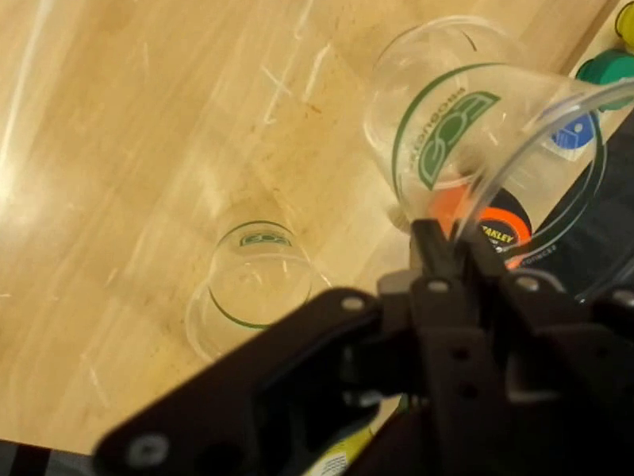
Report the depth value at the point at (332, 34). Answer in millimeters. about 381 mm
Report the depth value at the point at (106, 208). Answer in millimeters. about 417 mm
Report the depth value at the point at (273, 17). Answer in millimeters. about 372 mm
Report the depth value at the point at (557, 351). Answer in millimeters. about 95 mm
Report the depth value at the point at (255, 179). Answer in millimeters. about 420 mm
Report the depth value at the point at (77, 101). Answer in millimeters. about 382 mm
